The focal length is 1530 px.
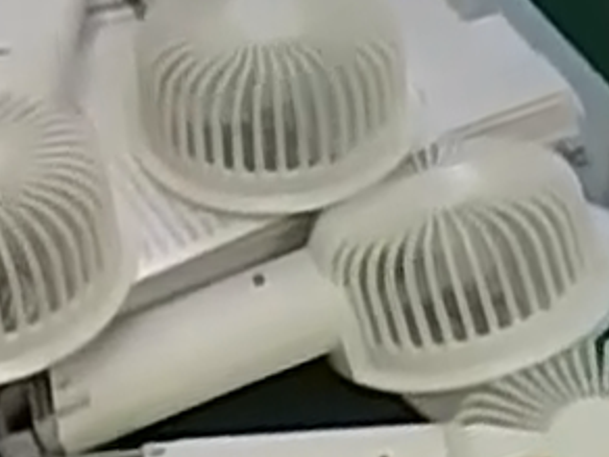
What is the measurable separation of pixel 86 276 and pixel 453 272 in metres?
0.103

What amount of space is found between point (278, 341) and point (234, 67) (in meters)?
0.081

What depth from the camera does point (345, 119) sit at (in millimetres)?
442

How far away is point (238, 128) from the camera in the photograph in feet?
1.446

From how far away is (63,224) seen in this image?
40.9 cm

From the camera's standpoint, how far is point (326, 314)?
431 millimetres

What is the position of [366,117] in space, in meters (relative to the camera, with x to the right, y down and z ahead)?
(0.018, -0.032, 0.447)

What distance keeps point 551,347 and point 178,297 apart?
0.110 m

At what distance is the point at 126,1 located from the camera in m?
0.531

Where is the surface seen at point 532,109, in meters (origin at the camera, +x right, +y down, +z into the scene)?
(0.074, -0.039, 0.495)

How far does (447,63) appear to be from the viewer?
1.640 ft

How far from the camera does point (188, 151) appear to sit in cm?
45.2

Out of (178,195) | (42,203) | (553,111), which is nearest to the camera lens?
(42,203)

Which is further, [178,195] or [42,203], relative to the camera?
[178,195]

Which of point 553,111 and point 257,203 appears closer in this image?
point 257,203

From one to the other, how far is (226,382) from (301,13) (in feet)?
0.367

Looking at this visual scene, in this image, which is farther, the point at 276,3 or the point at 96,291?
the point at 276,3

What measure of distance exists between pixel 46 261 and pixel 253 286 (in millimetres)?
62

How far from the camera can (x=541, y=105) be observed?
49.6 cm

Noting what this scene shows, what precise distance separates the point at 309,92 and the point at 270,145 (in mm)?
20

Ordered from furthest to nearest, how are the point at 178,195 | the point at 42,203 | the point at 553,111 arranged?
the point at 553,111, the point at 178,195, the point at 42,203

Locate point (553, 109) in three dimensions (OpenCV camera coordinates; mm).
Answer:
(82, -39, 499)

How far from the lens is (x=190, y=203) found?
0.453 metres
